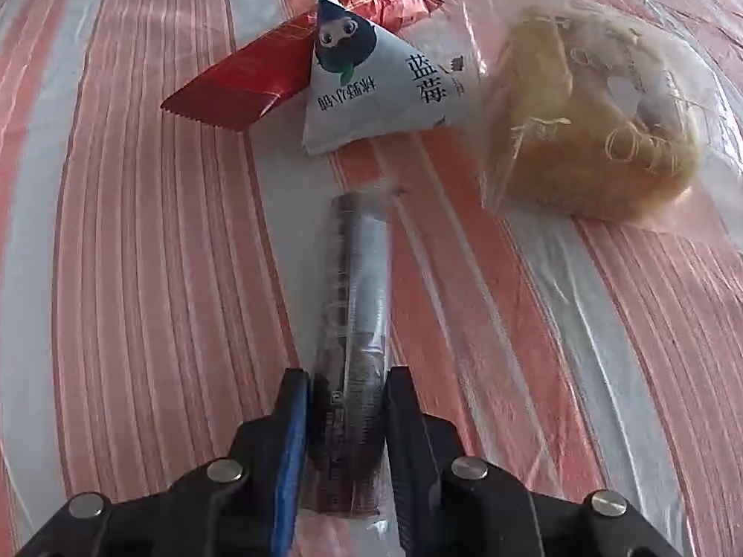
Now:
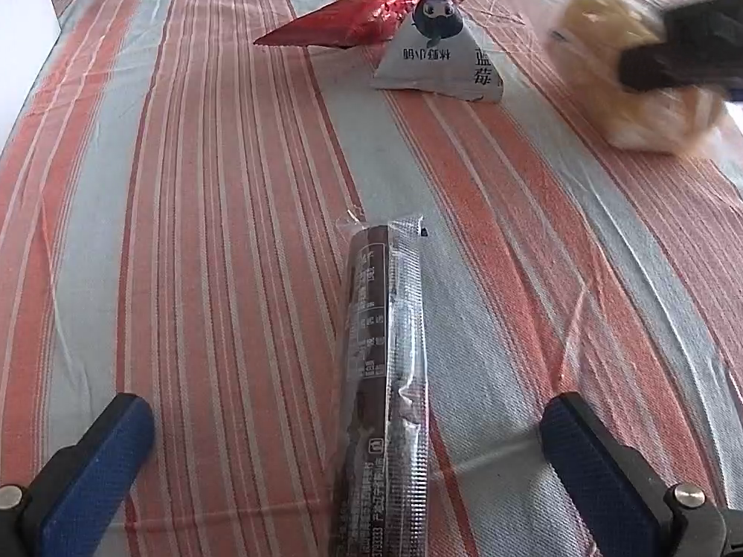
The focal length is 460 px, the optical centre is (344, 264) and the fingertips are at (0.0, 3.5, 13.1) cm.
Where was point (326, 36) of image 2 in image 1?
[240, 98]
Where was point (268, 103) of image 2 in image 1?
[193, 186]
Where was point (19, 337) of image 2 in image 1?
out of view
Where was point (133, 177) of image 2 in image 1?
[52, 299]
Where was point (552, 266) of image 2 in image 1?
[511, 424]
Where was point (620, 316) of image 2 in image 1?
[579, 479]
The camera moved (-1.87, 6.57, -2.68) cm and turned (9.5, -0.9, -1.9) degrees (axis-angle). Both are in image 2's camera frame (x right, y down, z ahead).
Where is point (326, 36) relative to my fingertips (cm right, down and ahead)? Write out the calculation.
Same point in image 1: (240, 98)
Lens distortion: too large to triangulate
Depth ≈ 18.0 cm
Right of the camera ≈ -0.8 cm
Down from the camera ≈ -9.8 cm
From the fingertips = (right, down, depth) - fingertips = (-0.8, -9.8, 18.0) - (0.0, 3.5, 13.1) = (-0.8, -13.3, 4.9) cm
If I closed now, would that point be between the fingertips? no
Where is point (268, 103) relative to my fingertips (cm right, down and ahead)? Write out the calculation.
Same point in image 1: (193, 186)
Lens distortion: small
With the camera's turn undone = (193, 186) rotated by (-9.5, 0.9, 1.9) degrees = (205, 258)
Parallax in y = 258 - 103 = 155 px
Pixels from centre = 258 - 264 = -6 px
Depth = (focal length × move down - pixels from centre × move ahead) / parallax = (460 × 6.57 - (-6) × (-2.68)) / 155 = (3022.2 - 16.08) / 155 = 3006.12 / 155 = 19.4 cm
Right of the camera ≈ -3.4 cm
Down from the camera ≈ -7.2 cm
From the fingertips = (right, down, depth) - fingertips = (-3.4, -7.2, 19.4) - (0.0, 3.5, 13.1) = (-3.4, -10.7, 6.3) cm
If I closed now, would that point be between the fingertips? no
